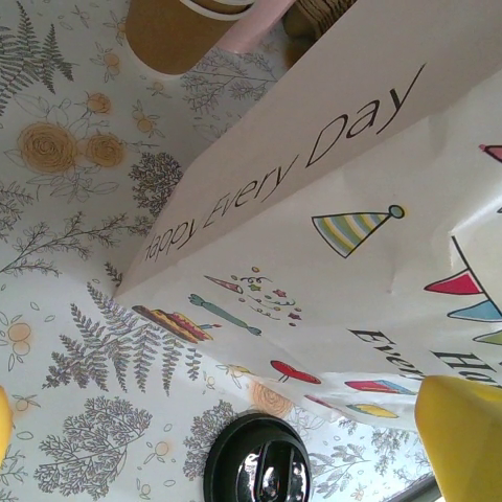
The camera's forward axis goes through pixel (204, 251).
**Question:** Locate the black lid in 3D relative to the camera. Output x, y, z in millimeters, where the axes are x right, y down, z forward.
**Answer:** (37, 144, 283)

